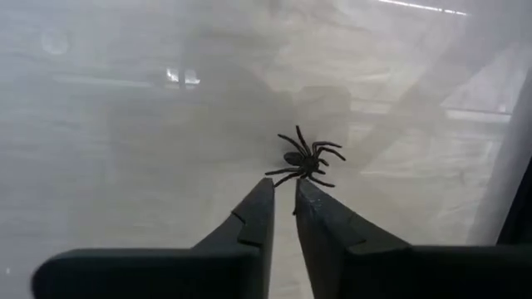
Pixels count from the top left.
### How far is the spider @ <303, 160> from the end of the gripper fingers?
0.8 inches.

